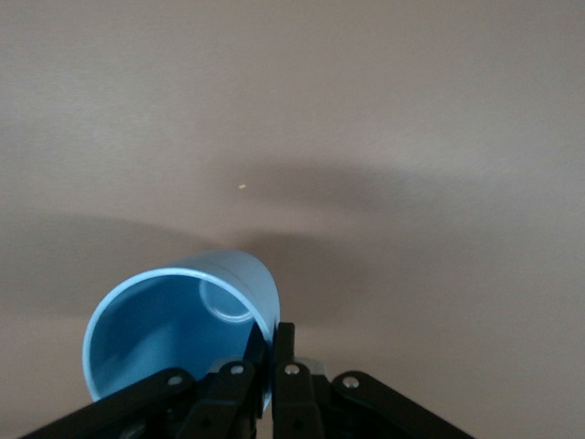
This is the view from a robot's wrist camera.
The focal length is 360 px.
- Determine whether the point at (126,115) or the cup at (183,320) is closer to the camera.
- the cup at (183,320)
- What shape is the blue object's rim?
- Its rim is round.
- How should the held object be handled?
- Grip its wall gently
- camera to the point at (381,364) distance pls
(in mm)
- 323 mm
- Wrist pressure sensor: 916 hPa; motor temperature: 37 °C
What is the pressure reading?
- 916 hPa
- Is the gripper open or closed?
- Nearly closed, pinching something
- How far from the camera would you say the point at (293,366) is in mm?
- 122 mm
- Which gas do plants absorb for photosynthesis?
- Carbon dioxide
